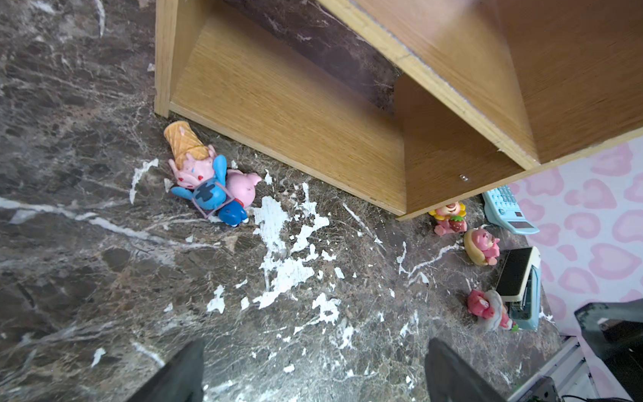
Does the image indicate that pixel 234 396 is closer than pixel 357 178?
Yes

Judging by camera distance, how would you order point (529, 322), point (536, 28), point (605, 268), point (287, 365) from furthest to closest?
point (605, 268) > point (529, 322) > point (536, 28) > point (287, 365)

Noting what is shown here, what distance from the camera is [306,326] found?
0.827 ft

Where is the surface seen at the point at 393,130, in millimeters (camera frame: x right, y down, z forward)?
(110, -101, 403)

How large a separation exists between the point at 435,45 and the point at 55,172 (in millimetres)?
289

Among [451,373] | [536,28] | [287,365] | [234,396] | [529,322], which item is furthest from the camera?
[529,322]

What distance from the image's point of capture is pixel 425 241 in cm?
39.6

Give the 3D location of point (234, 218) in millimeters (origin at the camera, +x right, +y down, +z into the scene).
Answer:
(-78, 15, 226)

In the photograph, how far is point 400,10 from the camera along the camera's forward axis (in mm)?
174

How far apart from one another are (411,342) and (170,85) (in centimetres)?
36.5

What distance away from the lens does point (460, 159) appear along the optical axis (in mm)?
310

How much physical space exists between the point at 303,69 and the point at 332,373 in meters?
0.332

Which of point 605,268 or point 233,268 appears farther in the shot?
point 605,268

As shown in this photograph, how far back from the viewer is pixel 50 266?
6.61 inches

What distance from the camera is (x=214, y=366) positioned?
200 millimetres

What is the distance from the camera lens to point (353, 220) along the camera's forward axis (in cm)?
32.8

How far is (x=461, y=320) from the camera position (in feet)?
1.268

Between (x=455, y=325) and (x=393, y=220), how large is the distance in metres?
0.173

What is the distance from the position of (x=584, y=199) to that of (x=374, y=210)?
0.587 metres

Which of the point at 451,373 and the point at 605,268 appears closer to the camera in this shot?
the point at 451,373

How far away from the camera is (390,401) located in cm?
27.7

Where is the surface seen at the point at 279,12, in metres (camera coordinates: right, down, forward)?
(-0.061, -0.251, 0.372)

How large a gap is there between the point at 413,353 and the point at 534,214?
0.583 metres
